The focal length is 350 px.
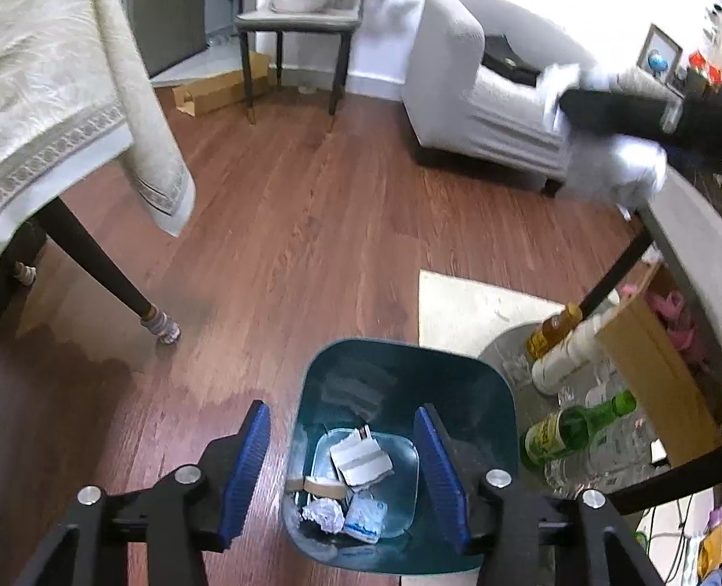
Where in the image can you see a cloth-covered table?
(1, 120)

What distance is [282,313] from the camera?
26.53 inches

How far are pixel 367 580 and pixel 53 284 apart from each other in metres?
0.96

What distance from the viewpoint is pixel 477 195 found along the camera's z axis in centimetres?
104.7

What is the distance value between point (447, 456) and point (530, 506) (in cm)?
2.9

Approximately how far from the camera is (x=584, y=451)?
0.35 m

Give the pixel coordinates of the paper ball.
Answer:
(617, 170)

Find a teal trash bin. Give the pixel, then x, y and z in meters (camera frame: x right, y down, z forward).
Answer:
[455, 383], at (0.113, 0.105, 0.387)

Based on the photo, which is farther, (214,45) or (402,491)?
(214,45)

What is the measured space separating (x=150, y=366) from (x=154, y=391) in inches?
2.07

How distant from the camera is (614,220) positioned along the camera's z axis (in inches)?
48.37

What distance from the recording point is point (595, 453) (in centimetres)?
33.0

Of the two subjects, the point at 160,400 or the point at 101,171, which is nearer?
the point at 160,400

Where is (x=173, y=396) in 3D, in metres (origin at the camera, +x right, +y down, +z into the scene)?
(-0.337, 0.183, 0.533)

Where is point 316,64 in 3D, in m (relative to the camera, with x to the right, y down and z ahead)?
(-0.188, -1.078, 1.343)

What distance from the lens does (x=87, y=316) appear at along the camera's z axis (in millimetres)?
587

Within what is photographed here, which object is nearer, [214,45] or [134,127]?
[134,127]

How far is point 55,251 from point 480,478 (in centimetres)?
108.1

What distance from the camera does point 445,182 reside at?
1.05 metres

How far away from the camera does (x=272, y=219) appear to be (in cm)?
83.3
